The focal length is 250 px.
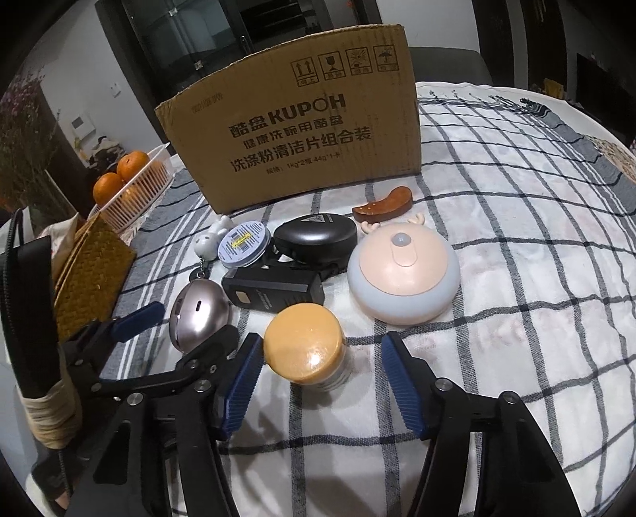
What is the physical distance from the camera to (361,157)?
201mm

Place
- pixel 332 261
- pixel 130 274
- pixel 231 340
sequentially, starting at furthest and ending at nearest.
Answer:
1. pixel 130 274
2. pixel 332 261
3. pixel 231 340

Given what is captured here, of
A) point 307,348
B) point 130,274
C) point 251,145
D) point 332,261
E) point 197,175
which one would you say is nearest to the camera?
point 307,348

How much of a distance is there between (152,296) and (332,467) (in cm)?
24.1

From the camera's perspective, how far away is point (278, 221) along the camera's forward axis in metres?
0.229

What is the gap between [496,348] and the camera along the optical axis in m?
0.112

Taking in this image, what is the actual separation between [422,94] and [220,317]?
1.816 ft

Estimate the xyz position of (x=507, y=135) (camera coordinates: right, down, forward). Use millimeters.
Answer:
(268, -200, 234)

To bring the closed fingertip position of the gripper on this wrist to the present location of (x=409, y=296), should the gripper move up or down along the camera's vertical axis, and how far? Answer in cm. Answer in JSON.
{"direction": "up", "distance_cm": 2.5}

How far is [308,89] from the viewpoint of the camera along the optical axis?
150mm

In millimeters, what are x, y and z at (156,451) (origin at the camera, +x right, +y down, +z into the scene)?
(-53, 56, 49)

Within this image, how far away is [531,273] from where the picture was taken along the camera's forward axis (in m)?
0.128

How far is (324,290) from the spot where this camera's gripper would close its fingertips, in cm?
4.7

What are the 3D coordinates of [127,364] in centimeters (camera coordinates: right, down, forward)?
(-19.8, 9.2, 17.9)

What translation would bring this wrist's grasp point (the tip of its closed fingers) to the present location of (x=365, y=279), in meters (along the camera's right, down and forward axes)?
(0.023, -0.033, 0.006)

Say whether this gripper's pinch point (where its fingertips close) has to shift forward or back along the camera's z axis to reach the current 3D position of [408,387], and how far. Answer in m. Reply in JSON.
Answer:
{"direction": "back", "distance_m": 0.052}

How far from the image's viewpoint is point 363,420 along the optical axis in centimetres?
11.4

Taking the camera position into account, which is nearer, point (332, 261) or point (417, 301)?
point (417, 301)

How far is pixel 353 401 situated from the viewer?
0.399 ft

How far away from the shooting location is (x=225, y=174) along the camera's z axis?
0.219 meters

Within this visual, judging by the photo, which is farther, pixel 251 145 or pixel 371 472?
pixel 251 145

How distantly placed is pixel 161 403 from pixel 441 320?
14.7 cm

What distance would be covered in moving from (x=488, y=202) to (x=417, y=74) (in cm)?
56.1

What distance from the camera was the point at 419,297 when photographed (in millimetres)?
121

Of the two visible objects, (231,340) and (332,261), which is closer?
(231,340)

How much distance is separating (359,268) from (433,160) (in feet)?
0.593

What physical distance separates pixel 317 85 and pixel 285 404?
0.730 feet
